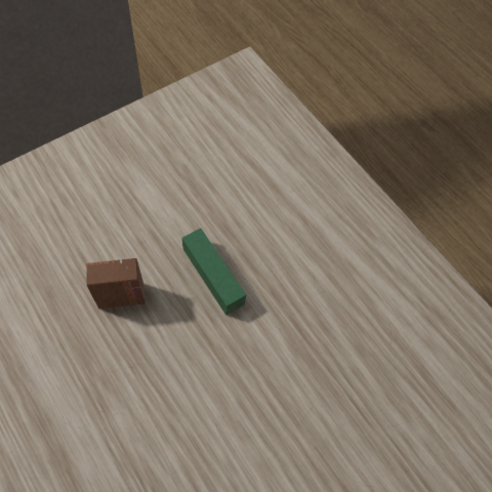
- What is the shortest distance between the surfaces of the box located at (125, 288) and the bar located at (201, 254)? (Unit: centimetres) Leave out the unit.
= 4
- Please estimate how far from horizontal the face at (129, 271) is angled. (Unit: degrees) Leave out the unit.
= 0
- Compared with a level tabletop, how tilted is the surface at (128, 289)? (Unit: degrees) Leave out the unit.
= 90
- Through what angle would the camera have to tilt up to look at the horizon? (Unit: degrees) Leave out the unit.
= 63
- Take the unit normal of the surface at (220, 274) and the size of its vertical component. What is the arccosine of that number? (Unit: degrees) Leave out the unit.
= 0
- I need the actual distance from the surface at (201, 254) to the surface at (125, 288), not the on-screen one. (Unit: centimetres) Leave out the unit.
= 7
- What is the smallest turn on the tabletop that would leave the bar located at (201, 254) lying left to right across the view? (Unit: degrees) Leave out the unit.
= 57
